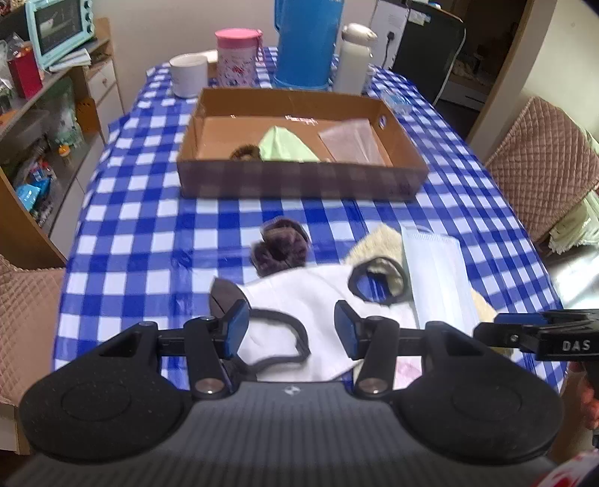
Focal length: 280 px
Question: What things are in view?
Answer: In view are a checked tablecloth, an open cardboard box, a scrunchie, a face mask, cloths, dark bands, a mug, a pink-lidded container, a blue jug, a white flask, chairs and shelves.

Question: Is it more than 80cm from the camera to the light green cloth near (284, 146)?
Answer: Nope.

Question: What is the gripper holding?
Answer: The gripper doesn't appear to be holding anything, as its jaws are open above the items on the table.

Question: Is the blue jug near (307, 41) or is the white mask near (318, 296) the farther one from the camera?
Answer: The blue jug.

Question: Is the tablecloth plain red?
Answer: No, it has a blue and white checked pattern.

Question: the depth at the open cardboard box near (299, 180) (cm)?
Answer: About 34.7cm.

